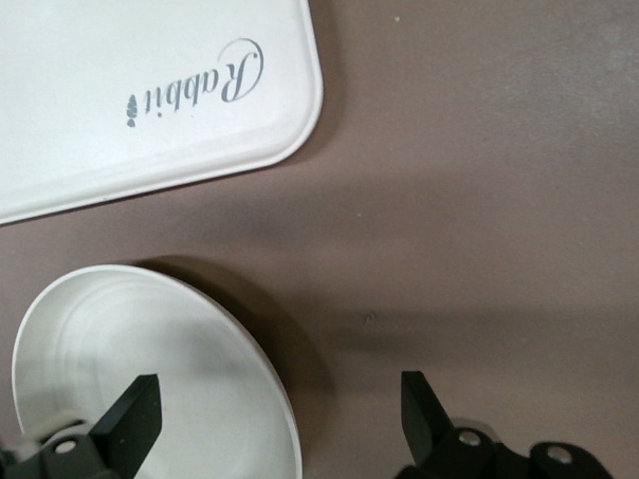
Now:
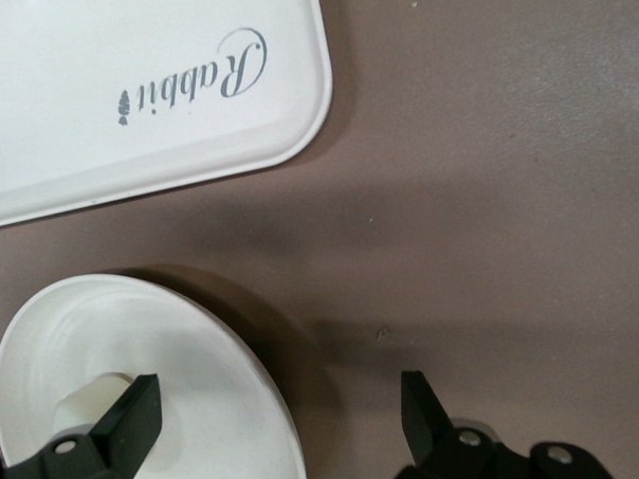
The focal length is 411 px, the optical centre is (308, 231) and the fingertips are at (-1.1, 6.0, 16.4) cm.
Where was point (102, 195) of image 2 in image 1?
[112, 191]
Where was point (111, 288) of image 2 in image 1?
[121, 278]
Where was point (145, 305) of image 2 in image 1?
[153, 294]
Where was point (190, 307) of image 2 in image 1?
[197, 297]
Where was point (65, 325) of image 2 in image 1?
[78, 313]
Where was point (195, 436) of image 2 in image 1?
[198, 414]
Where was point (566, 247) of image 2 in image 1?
[534, 240]
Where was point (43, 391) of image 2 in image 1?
[59, 375]
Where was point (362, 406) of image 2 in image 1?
[352, 387]
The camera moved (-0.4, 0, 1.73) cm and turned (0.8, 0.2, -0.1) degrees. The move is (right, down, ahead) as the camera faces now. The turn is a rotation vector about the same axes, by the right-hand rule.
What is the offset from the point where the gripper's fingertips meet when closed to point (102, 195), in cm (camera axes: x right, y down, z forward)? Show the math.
Same point in image 1: (112, 191)
Lens distortion: small
With the camera's turn undone = (112, 191) rotated by (-0.8, -0.2, 0.1) degrees = (111, 196)
Shift in x = 111 - 102 = 9 px, too small to triangulate
Depth ≈ 21.2 cm
Right of the camera = (x - centre x) · depth / focal length = (102 - 308) · 21.2 / 411 = -10.6 cm
Down from the camera = (y - centre y) · depth / focal length = (195 - 231) · 21.2 / 411 = -1.9 cm
From the fingertips = (right, down, depth) - fingertips = (-10.6, -1.9, 21.2) - (-1.1, 6.0, 16.4) = (-9.5, -7.9, 4.8) cm
Would the fingertips close on that exact spot? no
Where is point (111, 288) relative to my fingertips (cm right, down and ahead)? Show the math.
Same point in image 1: (121, 278)
Lens distortion: small
With the camera's turn undone = (121, 278) rotated by (-0.8, -0.2, 0.1) degrees = (119, 284)
Shift in x = 119 - 111 = 8 px, too small to triangulate
Depth ≈ 21.6 cm
Right of the camera = (x - centre x) · depth / focal length = (111 - 308) · 21.6 / 411 = -10.4 cm
Down from the camera = (y - centre y) · depth / focal length = (288 - 231) · 21.6 / 411 = 3.0 cm
From the fingertips = (right, down, depth) - fingertips = (-10.4, 3.0, 21.6) - (-1.1, 6.0, 16.4) = (-9.3, -3.0, 5.2) cm
Would the fingertips close on that exact spot? no
